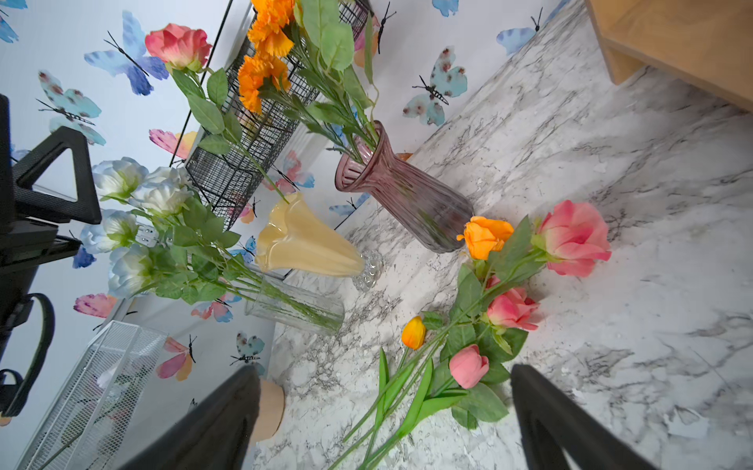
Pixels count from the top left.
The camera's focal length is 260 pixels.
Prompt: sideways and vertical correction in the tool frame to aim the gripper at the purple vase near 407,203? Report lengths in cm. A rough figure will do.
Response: Right by 4 centimeters and down by 4 centimeters.

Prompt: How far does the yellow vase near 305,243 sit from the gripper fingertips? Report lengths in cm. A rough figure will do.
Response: 37 centimeters.

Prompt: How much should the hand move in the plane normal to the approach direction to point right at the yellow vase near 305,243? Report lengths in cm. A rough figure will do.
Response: Left by 13 centimeters and down by 12 centimeters.

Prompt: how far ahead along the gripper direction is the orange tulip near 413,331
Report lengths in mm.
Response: 235 millimeters.

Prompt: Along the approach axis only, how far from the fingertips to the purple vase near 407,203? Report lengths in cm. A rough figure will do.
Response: 29 centimeters.

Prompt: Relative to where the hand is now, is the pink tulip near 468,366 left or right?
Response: Right.

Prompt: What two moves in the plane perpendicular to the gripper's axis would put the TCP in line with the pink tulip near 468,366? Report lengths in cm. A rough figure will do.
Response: Right by 10 centimeters and down by 18 centimeters.

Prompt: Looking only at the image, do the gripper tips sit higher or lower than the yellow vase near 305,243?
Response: Lower.

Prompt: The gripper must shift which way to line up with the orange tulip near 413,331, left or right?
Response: Right.

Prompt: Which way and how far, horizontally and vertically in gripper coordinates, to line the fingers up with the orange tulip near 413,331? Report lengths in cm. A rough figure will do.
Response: Right by 5 centimeters and down by 22 centimeters.

